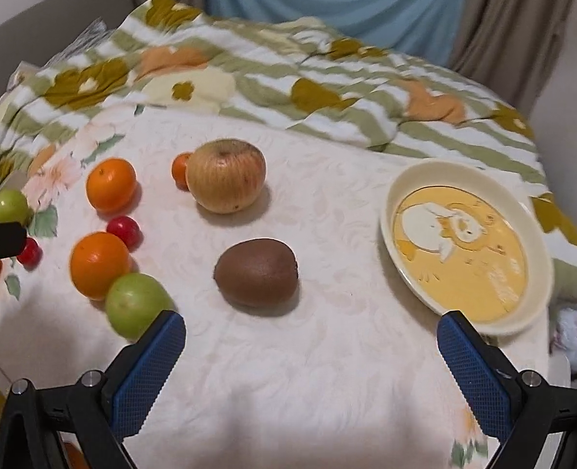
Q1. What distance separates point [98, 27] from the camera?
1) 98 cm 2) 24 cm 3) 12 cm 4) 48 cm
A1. 1

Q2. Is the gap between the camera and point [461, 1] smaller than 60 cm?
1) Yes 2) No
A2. 2

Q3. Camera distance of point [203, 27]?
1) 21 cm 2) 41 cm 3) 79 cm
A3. 3

